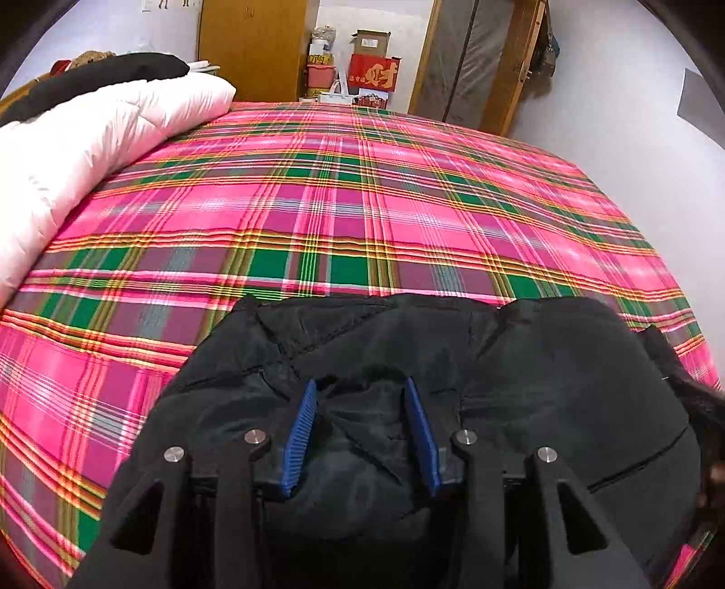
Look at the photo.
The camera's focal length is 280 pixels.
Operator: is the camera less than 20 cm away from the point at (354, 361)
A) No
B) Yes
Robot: B)
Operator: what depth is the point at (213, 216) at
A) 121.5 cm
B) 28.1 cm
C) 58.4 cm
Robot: B)
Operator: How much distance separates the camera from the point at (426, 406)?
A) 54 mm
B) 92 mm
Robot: B)
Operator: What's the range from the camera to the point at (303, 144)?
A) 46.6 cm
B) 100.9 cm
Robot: A)
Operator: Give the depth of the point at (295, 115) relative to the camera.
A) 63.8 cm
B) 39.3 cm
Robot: A)
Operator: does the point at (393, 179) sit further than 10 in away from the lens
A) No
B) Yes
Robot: B)
